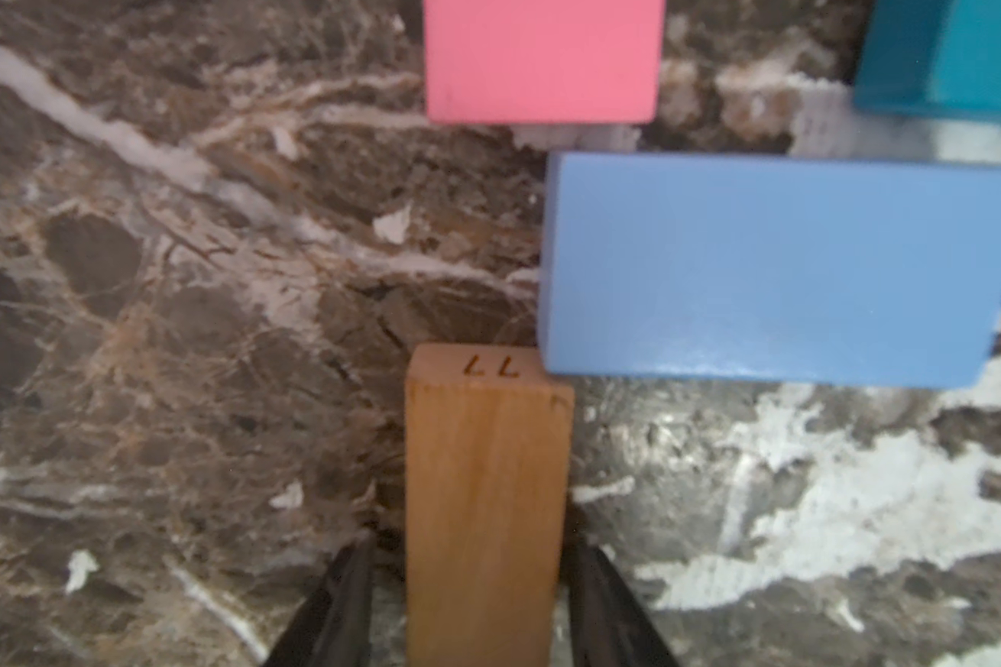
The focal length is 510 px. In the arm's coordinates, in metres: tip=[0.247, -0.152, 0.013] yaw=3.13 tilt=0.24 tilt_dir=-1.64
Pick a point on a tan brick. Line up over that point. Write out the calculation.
Tan brick: at (487, 543)
Spot straight below the gripper: (471, 574)
Error right in the picture ≈ 0.003 m
Error up in the picture ≈ 0.016 m
Picture right, in the arm's axes = (cos(yaw), sin(yaw)) = (cos(3.13), sin(3.13)) = (-1.000, 0.012)
Picture up, in the arm's axes = (-sin(yaw), cos(yaw)) = (-0.012, -1.000)
Move = error right × picture right + error up × picture up = 0.003 × (-1.000, 0.012) + 0.016 × (-0.012, -1.000) = (-0.003, -0.016) m
New position = tip + move = (0.247, -0.152) + (-0.003, -0.016) = (0.244, -0.168) m
Distance to move = √((-0.003)² + (-0.016)²) = 0.016 m
Lined up before moving (within 0.02 m)? 0.016 < 0.02, so yes
